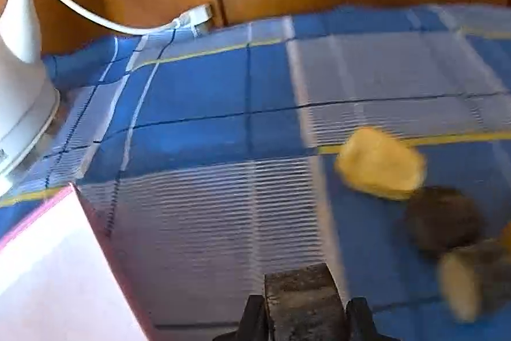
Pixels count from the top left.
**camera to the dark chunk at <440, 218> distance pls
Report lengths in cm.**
17.1 centimetres

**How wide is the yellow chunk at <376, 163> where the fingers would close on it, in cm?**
4.7 centimetres

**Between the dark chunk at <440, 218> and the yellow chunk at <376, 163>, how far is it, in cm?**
4.6 centimetres

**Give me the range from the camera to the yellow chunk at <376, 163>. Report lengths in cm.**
19.0 centimetres

